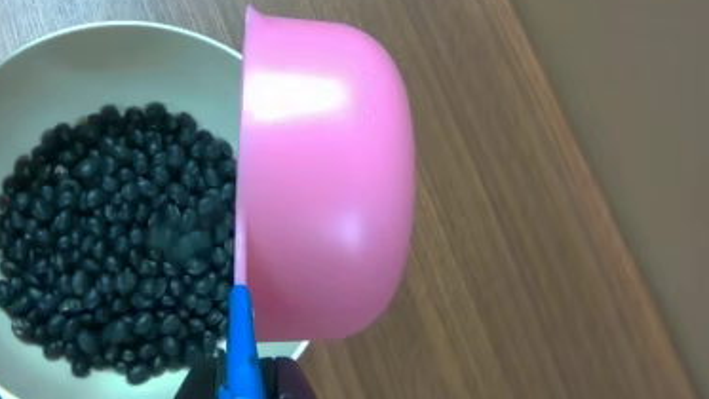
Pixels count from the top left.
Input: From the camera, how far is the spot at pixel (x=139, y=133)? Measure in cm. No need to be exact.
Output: approx. 29 cm
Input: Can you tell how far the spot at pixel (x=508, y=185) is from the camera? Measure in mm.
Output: approx. 443 mm
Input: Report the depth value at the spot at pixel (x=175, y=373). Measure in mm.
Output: approx. 273 mm
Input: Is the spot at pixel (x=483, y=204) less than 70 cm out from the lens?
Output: yes
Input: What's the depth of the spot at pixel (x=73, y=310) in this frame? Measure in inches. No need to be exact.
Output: approx. 10 in
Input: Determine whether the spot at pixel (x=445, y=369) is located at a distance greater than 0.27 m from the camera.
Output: yes
